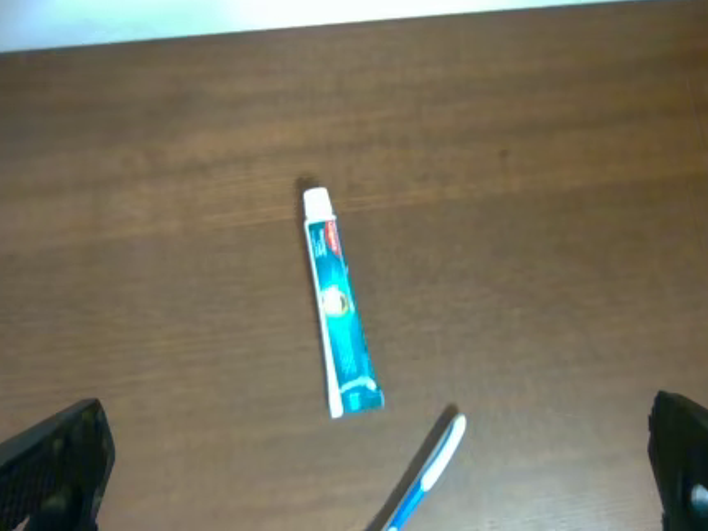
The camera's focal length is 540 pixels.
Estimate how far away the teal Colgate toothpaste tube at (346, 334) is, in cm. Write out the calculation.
Actual size ~ 14.1 cm
Endpoints: (329, 197), (357, 411)
Apparent size = sqrt((357 - 329)**2 + (411 - 197)**2) = 216 px
Distance = focal length * actual size / apparent size = 540 * 14.1 / 216 = 35.2 cm
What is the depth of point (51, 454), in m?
0.08
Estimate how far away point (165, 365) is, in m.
0.35
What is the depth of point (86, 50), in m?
0.40
